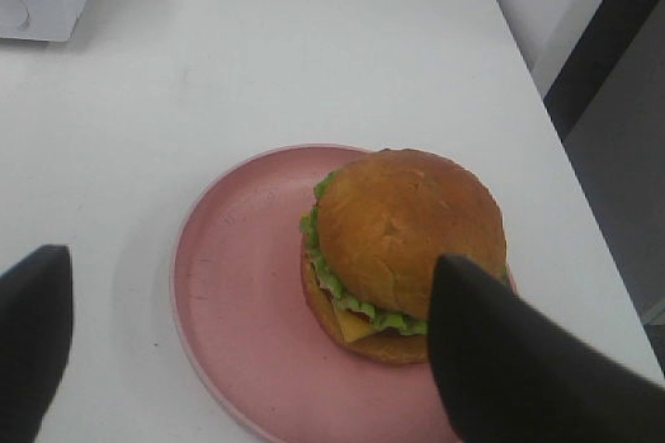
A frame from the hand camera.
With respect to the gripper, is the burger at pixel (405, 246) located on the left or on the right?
right
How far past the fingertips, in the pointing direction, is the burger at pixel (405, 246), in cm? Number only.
15.6
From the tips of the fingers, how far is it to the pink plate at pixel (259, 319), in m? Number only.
0.248
